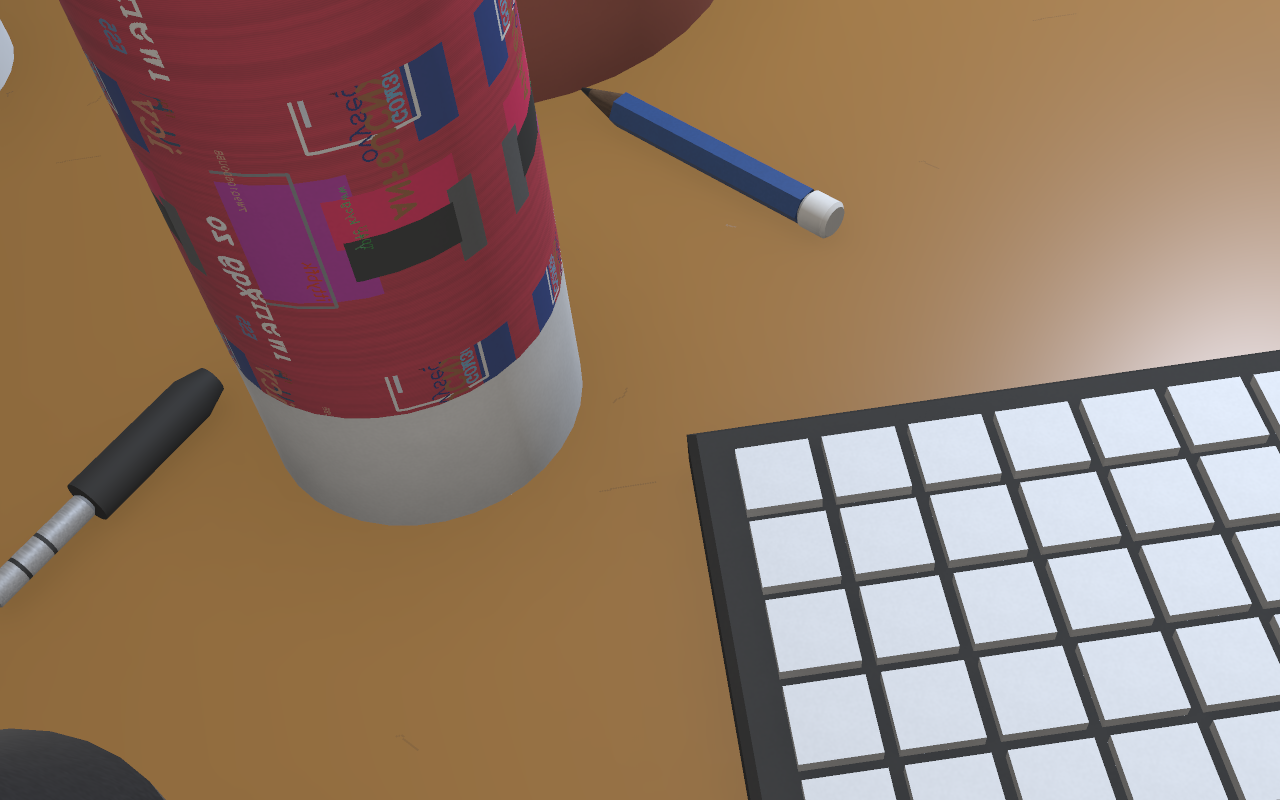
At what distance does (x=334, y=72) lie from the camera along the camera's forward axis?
0.710 ft

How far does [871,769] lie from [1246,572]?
87mm

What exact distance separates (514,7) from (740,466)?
106mm

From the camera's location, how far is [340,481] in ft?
1.00

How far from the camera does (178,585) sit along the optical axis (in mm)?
308

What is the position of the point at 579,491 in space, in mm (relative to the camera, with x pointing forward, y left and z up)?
(315, 14, -21)

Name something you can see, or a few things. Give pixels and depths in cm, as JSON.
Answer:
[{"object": "plug", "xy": [117, 472], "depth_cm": 31.6}]

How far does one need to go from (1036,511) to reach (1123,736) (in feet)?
0.16

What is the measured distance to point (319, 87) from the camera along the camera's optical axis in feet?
0.71

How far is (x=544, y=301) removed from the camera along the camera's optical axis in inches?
11.43

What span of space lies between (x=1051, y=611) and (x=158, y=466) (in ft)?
0.67

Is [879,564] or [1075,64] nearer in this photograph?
[879,564]

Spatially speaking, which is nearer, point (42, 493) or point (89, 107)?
point (42, 493)

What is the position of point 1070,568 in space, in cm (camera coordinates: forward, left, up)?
(27.3, -8.5, -3.3)

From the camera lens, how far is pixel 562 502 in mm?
314

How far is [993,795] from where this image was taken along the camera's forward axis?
24.6cm

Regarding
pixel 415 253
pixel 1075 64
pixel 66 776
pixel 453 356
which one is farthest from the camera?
pixel 1075 64

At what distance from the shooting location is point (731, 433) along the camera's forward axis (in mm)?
304
